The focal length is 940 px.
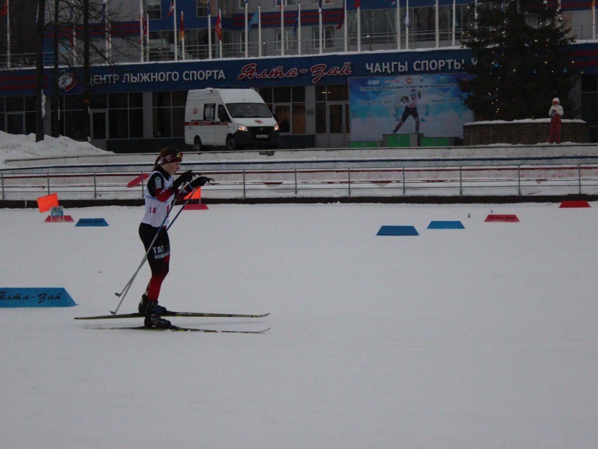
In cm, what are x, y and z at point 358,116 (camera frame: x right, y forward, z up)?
(296, 4672, 537)

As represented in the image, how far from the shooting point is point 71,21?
49264mm

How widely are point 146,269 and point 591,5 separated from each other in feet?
125

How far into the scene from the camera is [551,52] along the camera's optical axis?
4158 cm

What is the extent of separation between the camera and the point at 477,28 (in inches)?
1727

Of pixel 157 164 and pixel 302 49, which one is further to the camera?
pixel 302 49

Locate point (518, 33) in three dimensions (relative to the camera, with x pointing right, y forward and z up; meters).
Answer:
(9.69, 41.42, 8.41)

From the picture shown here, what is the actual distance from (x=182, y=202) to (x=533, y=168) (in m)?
10.6

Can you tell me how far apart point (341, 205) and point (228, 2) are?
34705mm

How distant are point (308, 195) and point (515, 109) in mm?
16483

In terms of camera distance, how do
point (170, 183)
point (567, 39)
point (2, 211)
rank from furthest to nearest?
point (567, 39) → point (2, 211) → point (170, 183)

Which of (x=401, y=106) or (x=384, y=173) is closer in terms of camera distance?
(x=384, y=173)

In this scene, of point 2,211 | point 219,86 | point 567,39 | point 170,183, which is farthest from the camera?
point 219,86

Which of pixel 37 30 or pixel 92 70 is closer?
pixel 37 30

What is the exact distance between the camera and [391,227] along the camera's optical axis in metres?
17.9

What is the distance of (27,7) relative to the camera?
73158 mm

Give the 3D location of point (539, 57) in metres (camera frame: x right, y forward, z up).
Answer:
(10.70, 41.64, 7.43)

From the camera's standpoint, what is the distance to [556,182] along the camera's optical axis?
2745 centimetres

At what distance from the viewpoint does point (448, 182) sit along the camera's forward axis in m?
29.3

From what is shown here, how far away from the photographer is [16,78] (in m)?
54.0

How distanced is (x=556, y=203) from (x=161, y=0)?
38.5m

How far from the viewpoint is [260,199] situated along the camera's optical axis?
28.1 metres

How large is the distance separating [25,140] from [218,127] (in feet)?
33.5
